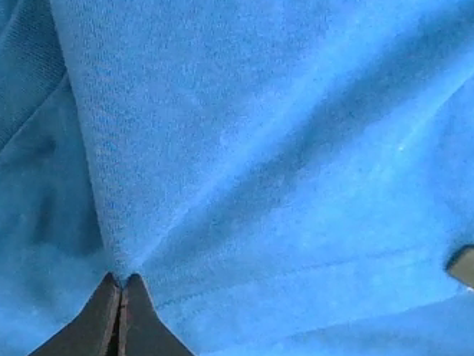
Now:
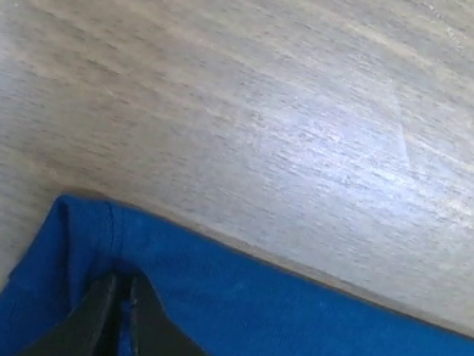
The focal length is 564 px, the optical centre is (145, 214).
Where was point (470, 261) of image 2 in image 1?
out of view
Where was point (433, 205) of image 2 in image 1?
out of view
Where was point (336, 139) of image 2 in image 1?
out of view
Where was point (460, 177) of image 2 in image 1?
out of view
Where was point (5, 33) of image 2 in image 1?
out of view
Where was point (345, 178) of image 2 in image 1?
out of view
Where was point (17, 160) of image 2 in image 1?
out of view
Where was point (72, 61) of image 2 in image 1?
out of view
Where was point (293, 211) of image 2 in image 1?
out of view
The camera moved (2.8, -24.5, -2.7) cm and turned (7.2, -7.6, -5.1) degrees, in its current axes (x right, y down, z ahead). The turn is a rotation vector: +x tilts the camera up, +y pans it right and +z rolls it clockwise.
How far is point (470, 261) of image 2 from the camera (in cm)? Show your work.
Same point in image 1: out of view, so can't triangulate
Estimated depth ~ 16.5 cm
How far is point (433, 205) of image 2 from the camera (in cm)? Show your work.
Same point in image 1: out of view, so can't triangulate
Estimated depth ~ 15.7 cm
